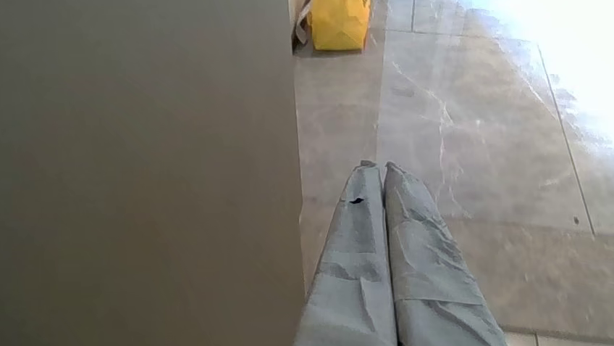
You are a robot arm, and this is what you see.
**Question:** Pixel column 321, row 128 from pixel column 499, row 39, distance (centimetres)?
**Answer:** 75.7

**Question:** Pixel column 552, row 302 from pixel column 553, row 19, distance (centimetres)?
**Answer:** 120.4

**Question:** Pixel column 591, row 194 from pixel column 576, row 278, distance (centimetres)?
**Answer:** 25.8

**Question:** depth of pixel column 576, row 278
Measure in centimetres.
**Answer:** 86.4

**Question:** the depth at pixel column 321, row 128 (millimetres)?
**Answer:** 1231

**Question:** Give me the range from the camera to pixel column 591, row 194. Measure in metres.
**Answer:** 1.026

